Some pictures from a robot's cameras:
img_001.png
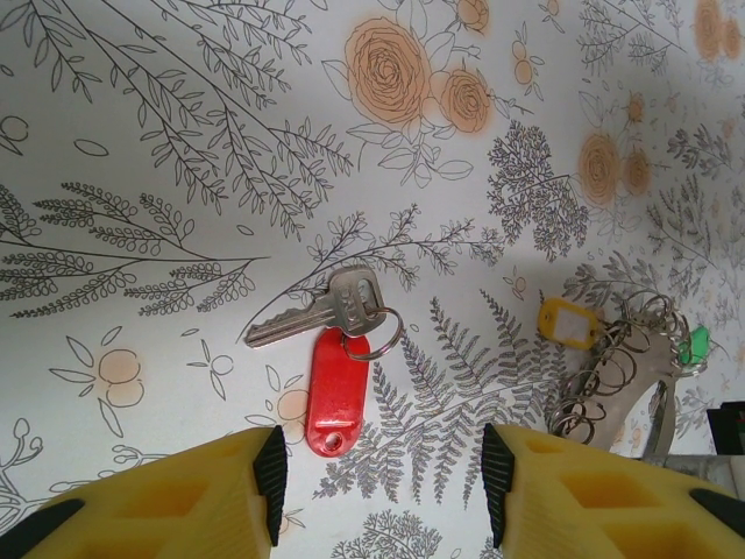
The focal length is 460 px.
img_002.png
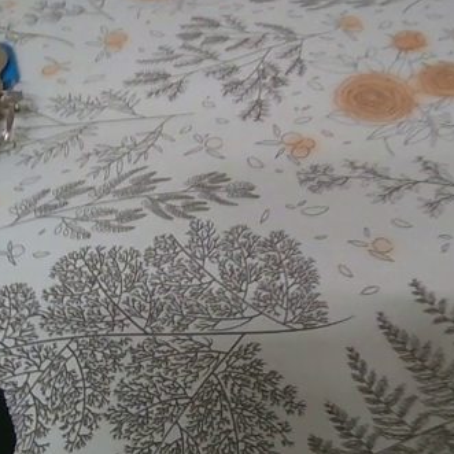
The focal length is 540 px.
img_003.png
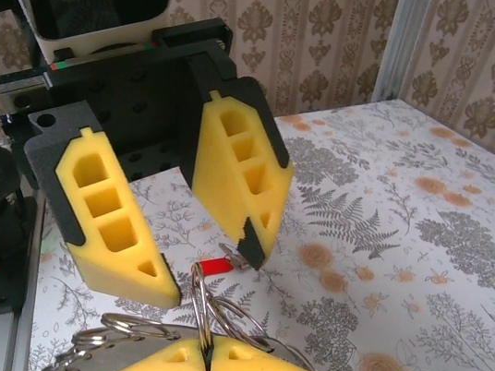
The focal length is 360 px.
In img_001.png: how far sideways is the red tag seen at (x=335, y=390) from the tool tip Left by 0.017 m
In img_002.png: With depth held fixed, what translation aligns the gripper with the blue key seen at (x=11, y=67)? Left by 0.143 m, up by 0.015 m
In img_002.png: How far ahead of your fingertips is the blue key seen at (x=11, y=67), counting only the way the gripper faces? 0.235 m
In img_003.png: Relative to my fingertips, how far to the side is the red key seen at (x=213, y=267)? Right by 0.014 m
